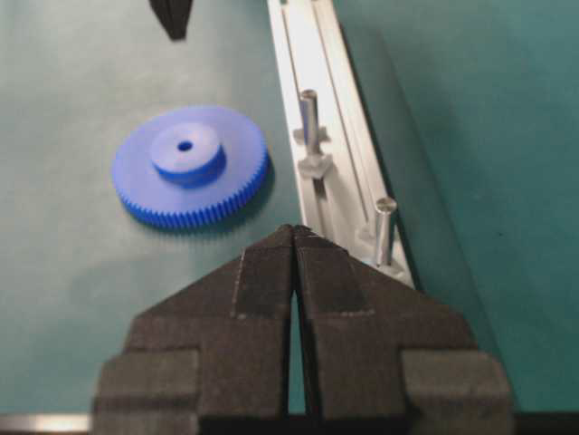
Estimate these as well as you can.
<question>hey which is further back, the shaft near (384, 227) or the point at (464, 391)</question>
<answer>The shaft near (384, 227).</answer>
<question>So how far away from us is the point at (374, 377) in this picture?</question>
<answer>Roughly 3.1 in.</answer>
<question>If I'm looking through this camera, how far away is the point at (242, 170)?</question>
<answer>Roughly 17.9 in.</answer>
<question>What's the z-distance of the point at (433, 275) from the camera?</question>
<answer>Roughly 15.4 in.</answer>
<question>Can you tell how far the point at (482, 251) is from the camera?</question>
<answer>Roughly 15.8 in.</answer>
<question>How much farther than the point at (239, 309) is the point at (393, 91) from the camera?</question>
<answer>Roughly 16.8 in.</answer>
